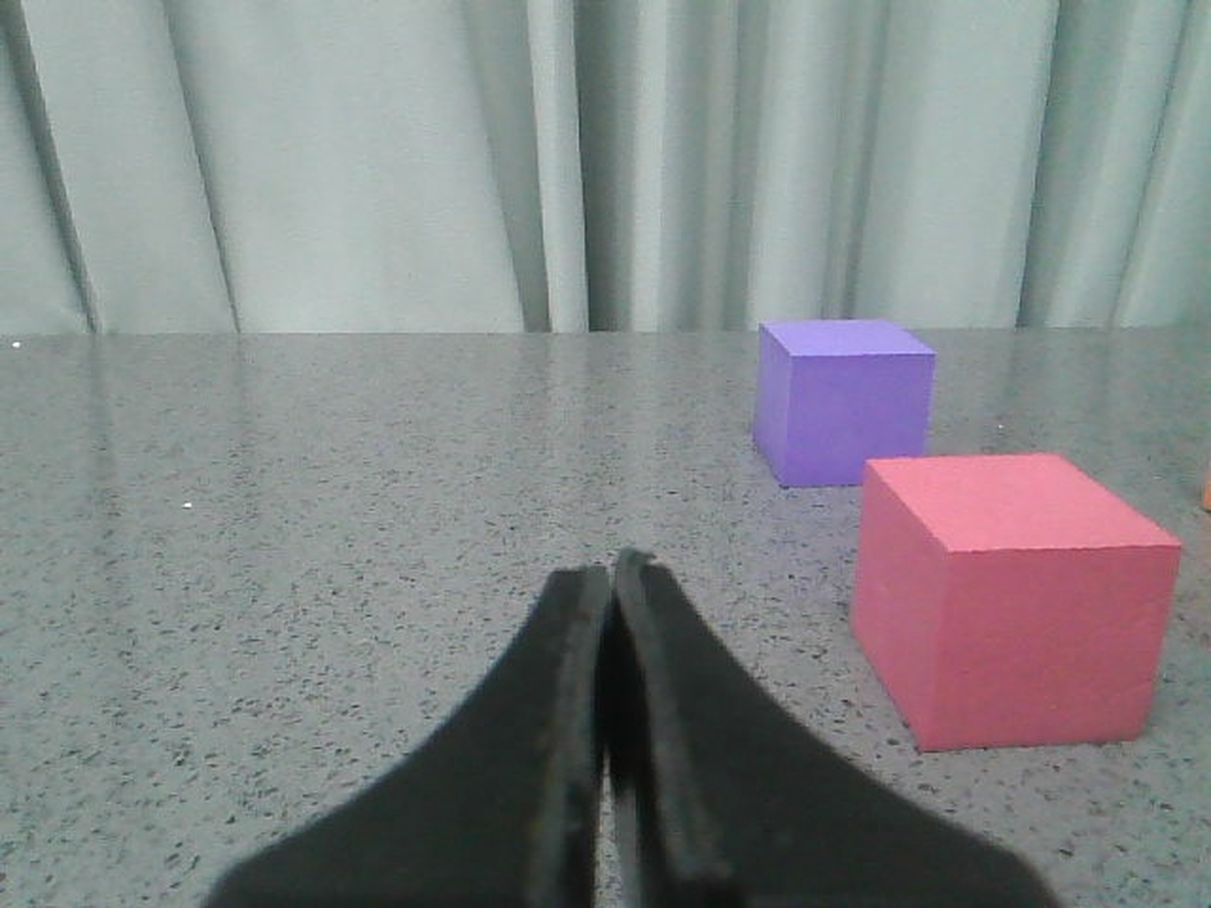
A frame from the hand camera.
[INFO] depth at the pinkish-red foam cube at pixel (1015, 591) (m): 0.23
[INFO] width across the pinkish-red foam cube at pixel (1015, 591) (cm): 9
